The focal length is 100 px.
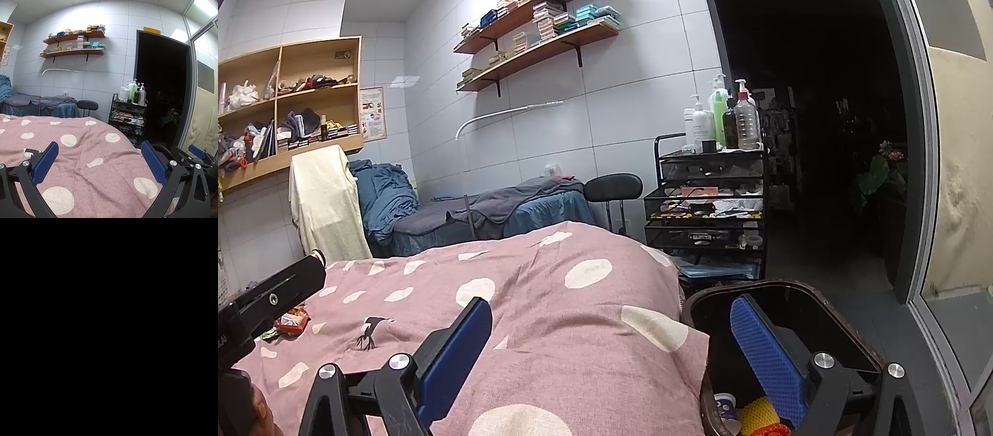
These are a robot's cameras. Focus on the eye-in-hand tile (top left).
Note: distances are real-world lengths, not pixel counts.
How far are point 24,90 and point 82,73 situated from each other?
1.580 metres

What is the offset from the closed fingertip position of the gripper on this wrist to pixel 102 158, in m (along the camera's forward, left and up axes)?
(0.171, 0.006, -0.118)

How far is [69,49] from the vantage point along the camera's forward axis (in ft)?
4.270

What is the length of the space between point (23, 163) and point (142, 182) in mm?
237

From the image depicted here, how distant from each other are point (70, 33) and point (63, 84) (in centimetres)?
90.3

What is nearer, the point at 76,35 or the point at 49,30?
the point at 76,35

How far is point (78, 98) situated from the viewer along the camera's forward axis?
157.8 centimetres

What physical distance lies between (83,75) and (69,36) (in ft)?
2.512

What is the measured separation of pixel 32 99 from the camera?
1.018m

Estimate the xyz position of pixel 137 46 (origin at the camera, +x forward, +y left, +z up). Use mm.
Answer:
(1308, -444, 939)

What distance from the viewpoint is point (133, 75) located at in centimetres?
139.4

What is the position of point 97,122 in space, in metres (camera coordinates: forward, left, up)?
(0.568, 0.064, -0.078)

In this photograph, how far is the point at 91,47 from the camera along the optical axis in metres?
1.271

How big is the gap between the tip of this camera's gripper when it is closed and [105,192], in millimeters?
123

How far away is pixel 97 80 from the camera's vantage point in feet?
4.890

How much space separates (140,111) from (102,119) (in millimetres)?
715

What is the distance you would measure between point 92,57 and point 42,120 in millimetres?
1278

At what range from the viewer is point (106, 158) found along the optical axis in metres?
0.299

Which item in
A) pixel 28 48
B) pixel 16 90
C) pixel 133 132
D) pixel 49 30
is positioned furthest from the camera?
pixel 16 90

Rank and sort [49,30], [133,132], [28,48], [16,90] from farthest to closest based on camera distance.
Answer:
[16,90] → [28,48] → [49,30] → [133,132]

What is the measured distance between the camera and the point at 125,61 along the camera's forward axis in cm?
138.0

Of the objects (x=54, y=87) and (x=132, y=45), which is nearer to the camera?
(x=132, y=45)

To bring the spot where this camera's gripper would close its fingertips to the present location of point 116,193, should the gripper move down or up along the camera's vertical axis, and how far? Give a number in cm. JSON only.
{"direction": "down", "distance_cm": 12.3}

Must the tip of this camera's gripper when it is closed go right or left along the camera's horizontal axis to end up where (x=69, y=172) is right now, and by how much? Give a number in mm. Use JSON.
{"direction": "left", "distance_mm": 79}

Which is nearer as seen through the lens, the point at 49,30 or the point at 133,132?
the point at 133,132

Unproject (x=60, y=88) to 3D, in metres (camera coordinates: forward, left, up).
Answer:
(1.613, 0.829, 0.353)

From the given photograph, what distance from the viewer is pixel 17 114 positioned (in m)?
0.962
